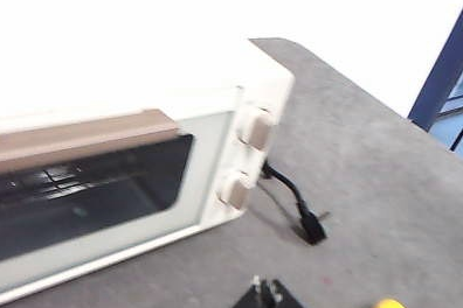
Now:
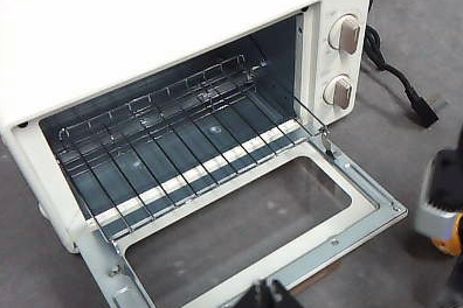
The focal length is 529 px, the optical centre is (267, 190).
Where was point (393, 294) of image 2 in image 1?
out of view
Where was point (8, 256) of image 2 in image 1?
out of view
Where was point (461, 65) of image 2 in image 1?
[341, 188]
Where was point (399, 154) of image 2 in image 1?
[286, 269]
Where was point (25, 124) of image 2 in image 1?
out of view
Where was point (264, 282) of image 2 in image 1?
on the gripper
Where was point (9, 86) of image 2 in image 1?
out of view
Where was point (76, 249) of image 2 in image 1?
out of view
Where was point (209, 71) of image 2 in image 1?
hidden
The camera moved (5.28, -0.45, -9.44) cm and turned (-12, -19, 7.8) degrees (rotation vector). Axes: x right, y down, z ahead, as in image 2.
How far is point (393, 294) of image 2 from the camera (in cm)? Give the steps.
Match in image 1: out of view, so can't triangulate
Estimated depth ≈ 52.2 cm
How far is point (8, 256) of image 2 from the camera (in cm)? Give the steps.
Match in image 1: out of view, so can't triangulate
Estimated depth ≈ 55.8 cm
